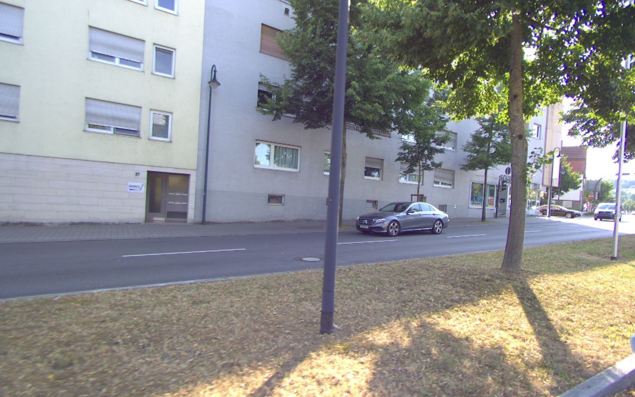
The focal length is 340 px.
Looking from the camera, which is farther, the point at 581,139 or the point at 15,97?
the point at 581,139

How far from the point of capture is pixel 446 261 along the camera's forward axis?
7.22m

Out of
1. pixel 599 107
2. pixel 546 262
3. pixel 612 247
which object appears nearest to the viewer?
pixel 599 107

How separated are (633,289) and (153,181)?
54.6 ft

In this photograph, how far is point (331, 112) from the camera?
11.5 feet

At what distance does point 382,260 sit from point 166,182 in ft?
41.0

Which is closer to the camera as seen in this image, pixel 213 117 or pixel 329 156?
pixel 329 156

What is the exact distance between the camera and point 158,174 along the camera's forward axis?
16036 mm

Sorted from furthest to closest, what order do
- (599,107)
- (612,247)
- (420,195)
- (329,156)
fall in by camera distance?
1. (420,195)
2. (612,247)
3. (599,107)
4. (329,156)

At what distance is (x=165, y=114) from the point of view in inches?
583

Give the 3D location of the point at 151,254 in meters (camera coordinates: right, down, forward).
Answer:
(-3.92, 1.27, 8.05)

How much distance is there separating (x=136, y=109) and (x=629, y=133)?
1851cm

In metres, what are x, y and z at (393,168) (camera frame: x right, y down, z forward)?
(5.05, -1.90, 22.73)

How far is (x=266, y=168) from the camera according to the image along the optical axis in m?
17.4

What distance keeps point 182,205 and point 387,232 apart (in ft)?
31.9

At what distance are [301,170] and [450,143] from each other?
44.9 ft

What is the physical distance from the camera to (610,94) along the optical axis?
620 cm

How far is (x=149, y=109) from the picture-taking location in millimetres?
14384

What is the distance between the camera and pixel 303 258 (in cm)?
818

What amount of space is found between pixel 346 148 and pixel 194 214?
9.40m

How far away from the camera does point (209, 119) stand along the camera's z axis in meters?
15.7

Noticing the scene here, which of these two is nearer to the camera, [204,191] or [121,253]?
[121,253]

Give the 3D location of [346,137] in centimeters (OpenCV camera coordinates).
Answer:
(175, -348, 2035)
